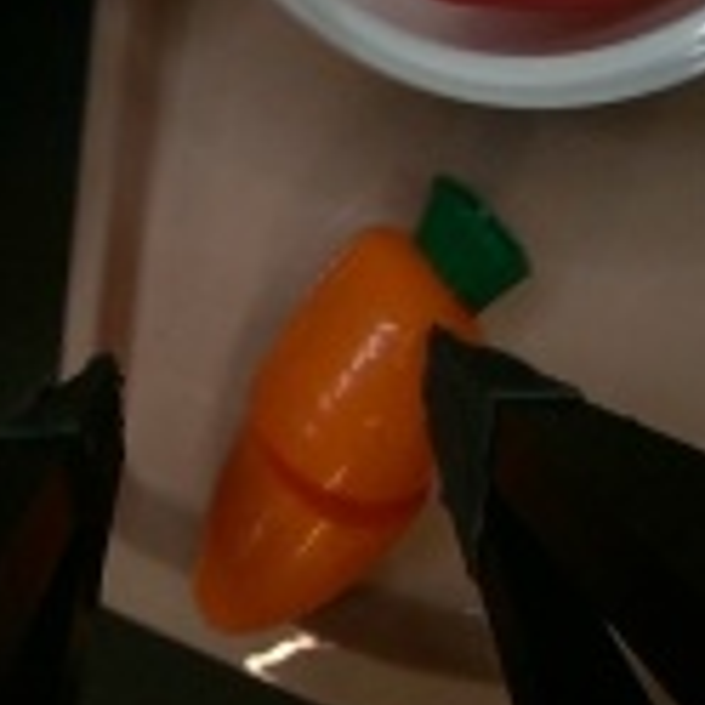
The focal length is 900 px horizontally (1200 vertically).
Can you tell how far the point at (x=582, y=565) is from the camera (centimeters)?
About 10.1 centimeters from the camera.
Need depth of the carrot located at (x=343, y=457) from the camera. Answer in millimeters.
I'd say 165 millimeters.
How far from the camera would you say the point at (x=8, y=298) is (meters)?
The camera is 0.191 meters from the point at (x=8, y=298).
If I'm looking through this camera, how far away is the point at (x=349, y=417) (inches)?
Depth: 6.5 inches.
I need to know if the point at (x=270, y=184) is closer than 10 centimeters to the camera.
Nope.
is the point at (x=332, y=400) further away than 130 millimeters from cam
Yep.
